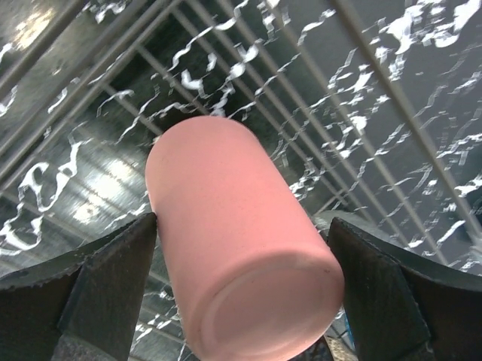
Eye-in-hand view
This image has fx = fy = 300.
Is the straight-line separation between the salmon-pink cup and the gripper's fingertips at most 10 cm? -> Yes
vertically in the picture, does the dish rack at pixel (87, 83) go down or up to reach the salmon-pink cup? -> Down
Is the dish rack at pixel (87, 83) sitting left or right of the salmon-pink cup in the photo? -> Left
Thinking about the salmon-pink cup, would the dish rack at pixel (87, 83) need to go farther away from the camera or closer to the camera to end up in the same spot? -> Closer
